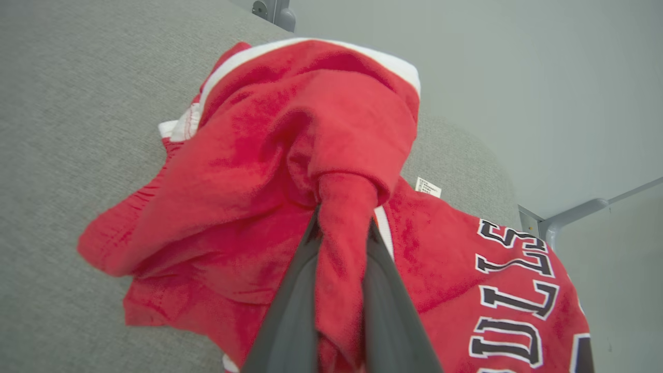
From the look of it, the garment seen at x=269, y=156 is 102 millimeters from the camera.
The point at x=570, y=155 appears at a camera distance of 597 millimeters.
Depth-wise, of the jersey seen at x=518, y=290 and the cloth seen at x=344, y=259, the nearer is the cloth.
The camera sees the point at x=467, y=256 at a depth of 180 millimeters.
